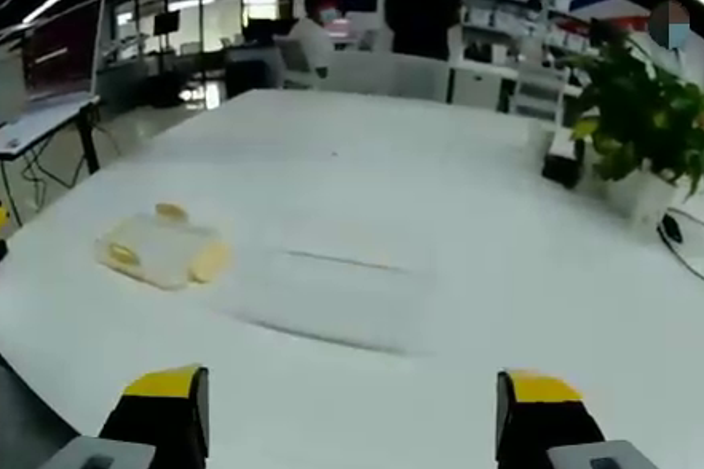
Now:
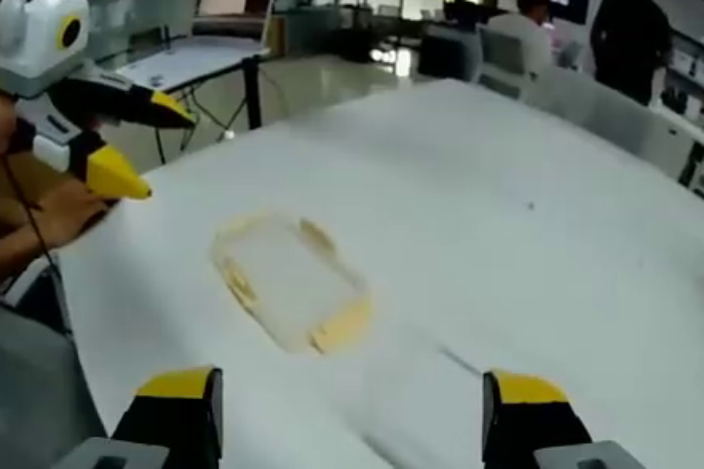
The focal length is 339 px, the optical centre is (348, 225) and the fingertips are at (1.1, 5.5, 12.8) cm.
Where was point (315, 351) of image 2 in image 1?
[196, 284]
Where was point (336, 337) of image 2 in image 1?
[208, 270]
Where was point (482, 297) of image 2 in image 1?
[316, 217]
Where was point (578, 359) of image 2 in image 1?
[414, 235]
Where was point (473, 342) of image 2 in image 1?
[318, 243]
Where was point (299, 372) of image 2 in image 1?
[187, 300]
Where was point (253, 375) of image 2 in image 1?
[153, 315]
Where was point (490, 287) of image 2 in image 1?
[321, 210]
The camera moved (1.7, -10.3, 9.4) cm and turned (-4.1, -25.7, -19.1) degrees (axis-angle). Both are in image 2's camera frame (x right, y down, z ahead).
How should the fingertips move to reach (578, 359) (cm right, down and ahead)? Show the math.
In image 1: (414, 235)
Lens distortion: too large to triangulate
Depth ≈ 25.8 cm
Right of the camera ≈ 22.7 cm
Down from the camera ≈ 13.3 cm
From the fingertips = (right, down, depth) - fingertips = (22.7, 13.3, 25.8) - (1.1, 5.5, 12.8) = (21.6, 7.8, 13.0) cm
Between the fingers? no
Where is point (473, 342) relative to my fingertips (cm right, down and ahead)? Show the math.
In image 1: (318, 243)
Lens distortion: too large to triangulate
Depth ≈ 28.4 cm
Right of the camera ≈ 11.5 cm
Down from the camera ≈ 10.8 cm
From the fingertips = (right, down, depth) - fingertips = (11.5, 10.8, 28.4) - (1.1, 5.5, 12.8) = (10.4, 5.3, 15.6) cm
Between the fingers? no
